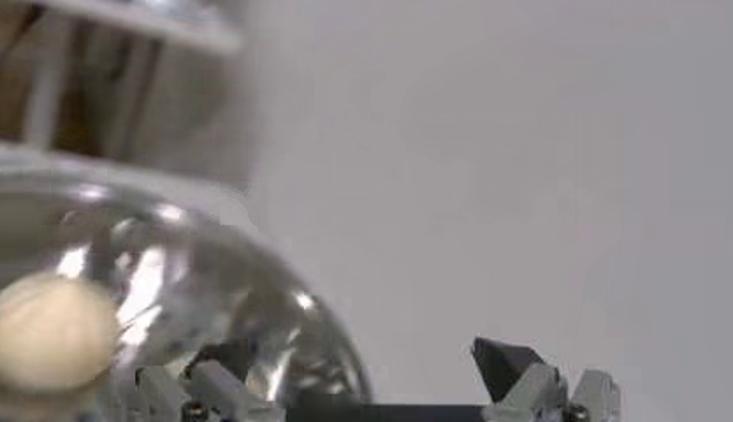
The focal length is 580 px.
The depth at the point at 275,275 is 38 centimeters.
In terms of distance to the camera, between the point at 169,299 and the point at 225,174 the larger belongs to the point at 225,174.
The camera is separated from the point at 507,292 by 48 centimeters.
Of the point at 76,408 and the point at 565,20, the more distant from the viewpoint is the point at 565,20.
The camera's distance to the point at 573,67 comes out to 45 centimeters.
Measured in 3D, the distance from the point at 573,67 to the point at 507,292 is 18 centimeters.
